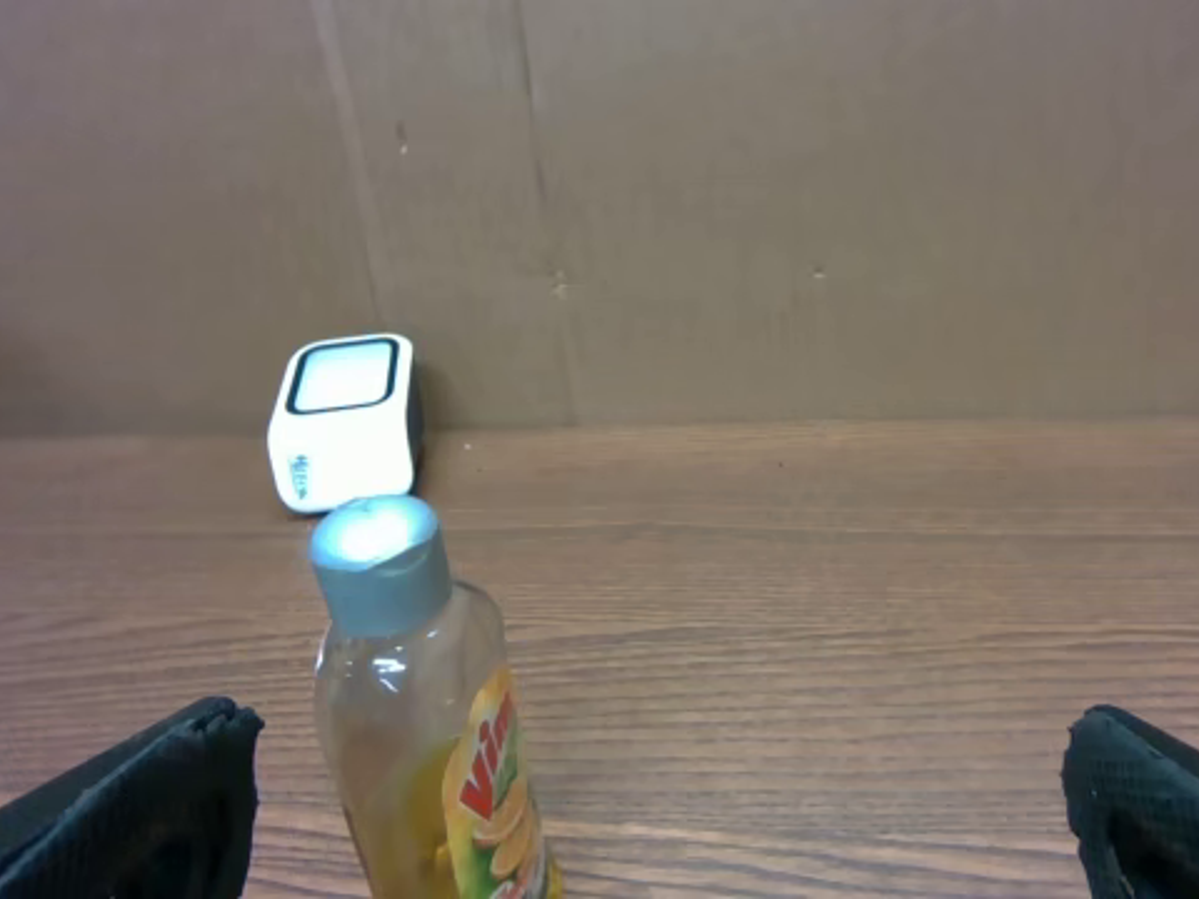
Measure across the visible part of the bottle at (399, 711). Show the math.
True span ≈ 4.9 cm
Edges: (318, 731), (510, 686)
Span in the image = sqrt((510 - 318)^2 + (731 - 686)^2) = 197 px
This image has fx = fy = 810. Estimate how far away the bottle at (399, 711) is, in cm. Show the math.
Depth = focal length * true span / span in the image = 810 * 4.9 / 197 = 20.1 cm
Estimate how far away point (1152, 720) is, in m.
0.34
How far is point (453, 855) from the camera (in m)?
0.21
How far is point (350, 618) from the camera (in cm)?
19.6
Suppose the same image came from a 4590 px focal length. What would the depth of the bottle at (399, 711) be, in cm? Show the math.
Depth = focal length * true span / span in the image = 4590 * 4.9 / 197 = 114.2 cm
